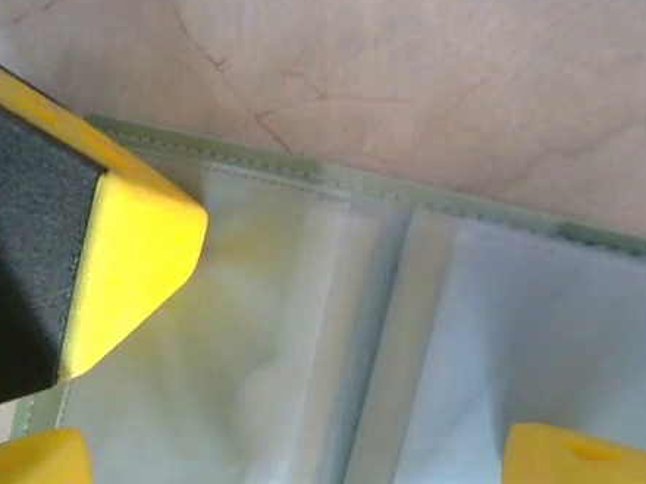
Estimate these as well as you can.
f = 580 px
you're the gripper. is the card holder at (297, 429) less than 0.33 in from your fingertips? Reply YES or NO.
NO

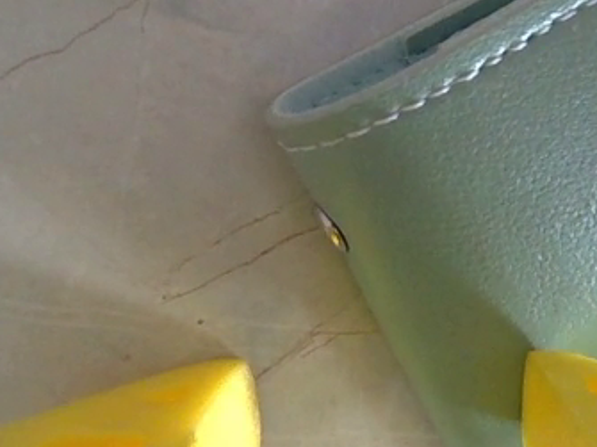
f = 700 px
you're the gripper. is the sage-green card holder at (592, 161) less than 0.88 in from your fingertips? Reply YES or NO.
NO

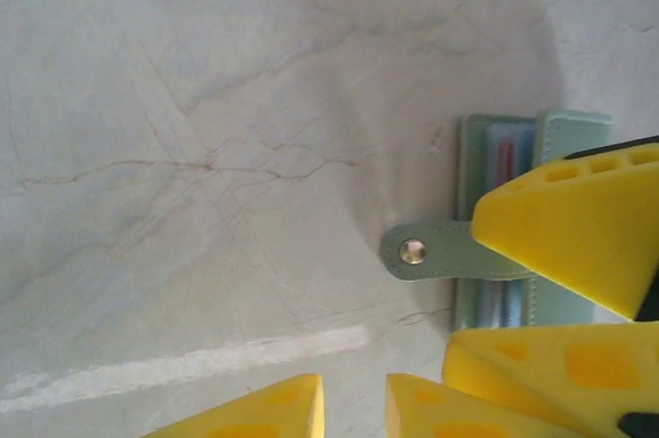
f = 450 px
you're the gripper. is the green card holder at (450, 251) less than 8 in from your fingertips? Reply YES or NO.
YES

